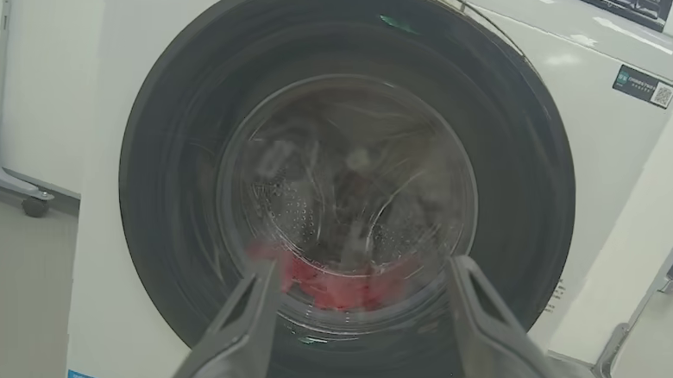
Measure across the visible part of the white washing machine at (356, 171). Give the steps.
Physical span: about 58.0 cm
Opposite edges: (94, 112), (610, 229)
Span in pixels = sqrt((610 - 94)^2 + (229 - 112)^2) = 529 px
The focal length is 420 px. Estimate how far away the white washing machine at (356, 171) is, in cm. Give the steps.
Depth = focal length * physical span / span in pixels = 420 * 58.0 / 529 = 46.0 cm
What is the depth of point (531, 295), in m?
0.456
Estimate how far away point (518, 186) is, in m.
0.441
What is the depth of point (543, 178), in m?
0.430
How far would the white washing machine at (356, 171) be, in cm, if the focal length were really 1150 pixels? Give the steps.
Depth = focal length * physical span / span in pixels = 1150 * 58.0 / 529 = 126.1 cm
